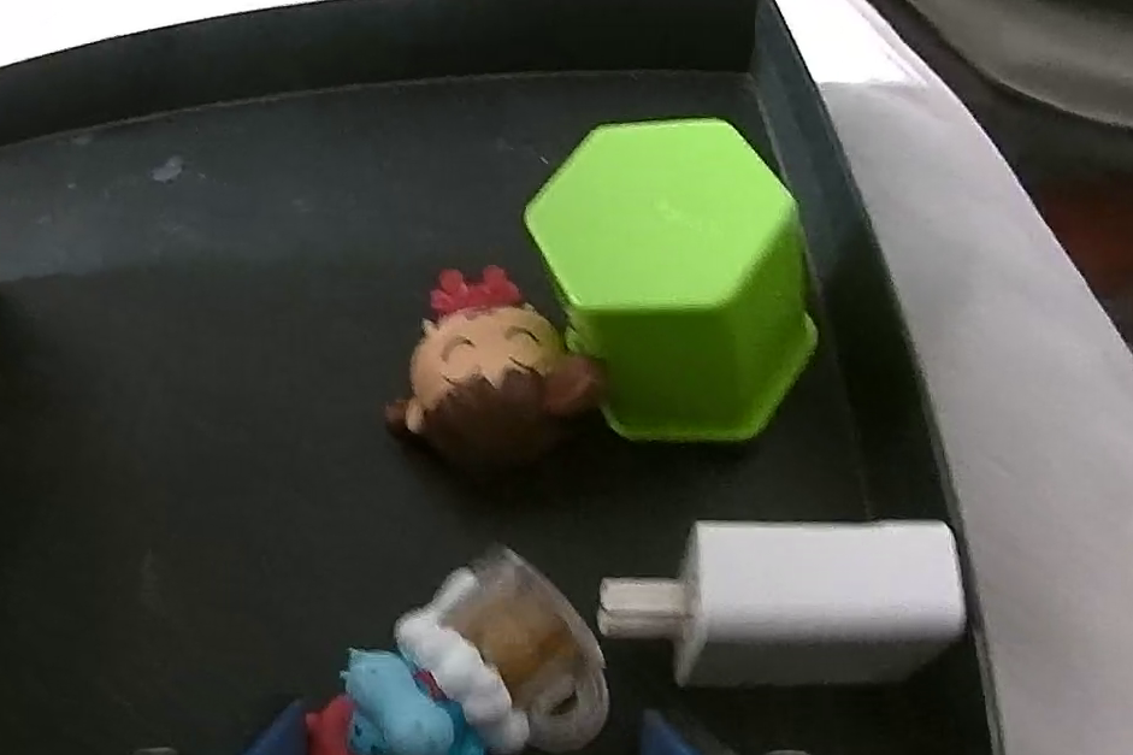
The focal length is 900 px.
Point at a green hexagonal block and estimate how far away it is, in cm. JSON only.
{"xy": [664, 230], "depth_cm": 15.2}
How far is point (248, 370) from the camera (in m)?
0.20
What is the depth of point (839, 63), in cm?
25.1
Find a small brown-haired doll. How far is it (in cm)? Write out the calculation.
Location: (496, 382)
Opposite edges: (424, 326), (547, 448)
Span in the image = √((547 - 424)² + (448 - 326)²) = 173 px
Real span ≈ 3.4 cm
Depth = focal length · real span / span in the image = 900 · 3.4 / 173 = 17.7 cm
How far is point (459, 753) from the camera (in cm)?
12.8
